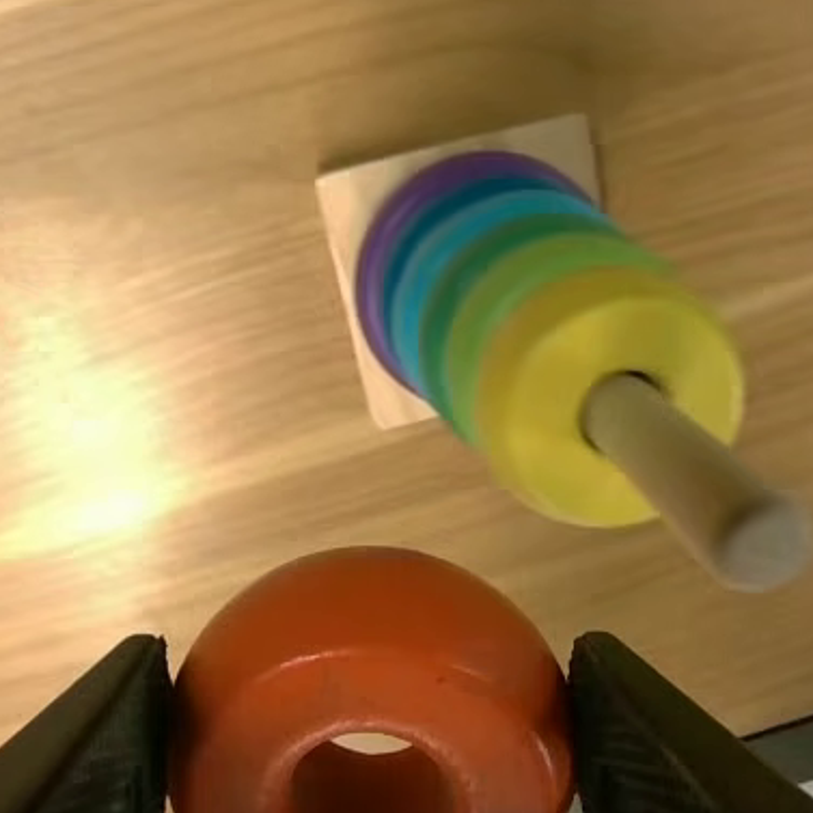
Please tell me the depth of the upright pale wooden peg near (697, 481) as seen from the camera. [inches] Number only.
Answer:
4.5
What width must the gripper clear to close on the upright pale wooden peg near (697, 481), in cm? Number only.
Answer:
1.3
